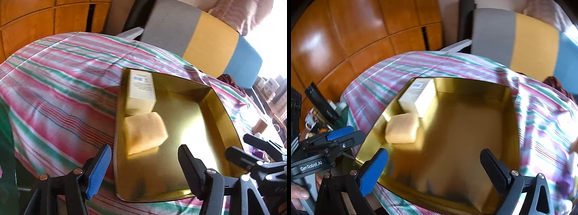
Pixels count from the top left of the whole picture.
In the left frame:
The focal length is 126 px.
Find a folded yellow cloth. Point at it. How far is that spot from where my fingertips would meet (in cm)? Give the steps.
Where the fingertips would meet: pixel (144, 144), depth ≈ 13.1 cm
Folded yellow cloth: pixel (145, 133), depth ≈ 19.3 cm
Ahead = object depth − fingertip depth = 19.3 − 13.1 = 6.2 cm
Right of the fingertips ≈ 0.2 cm
Down from the fingertips ≈ -0.2 cm
Distance = √(ahead² + right² + down²) = √(6.2² + 0.2² + (-0.2)²) = 6.2 cm
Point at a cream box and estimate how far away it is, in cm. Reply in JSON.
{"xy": [140, 94], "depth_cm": 22.9}
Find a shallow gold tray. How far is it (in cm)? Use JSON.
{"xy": [214, 112], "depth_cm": 31.7}
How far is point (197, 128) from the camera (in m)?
0.282
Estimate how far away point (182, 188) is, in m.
0.183
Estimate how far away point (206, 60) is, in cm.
84.9
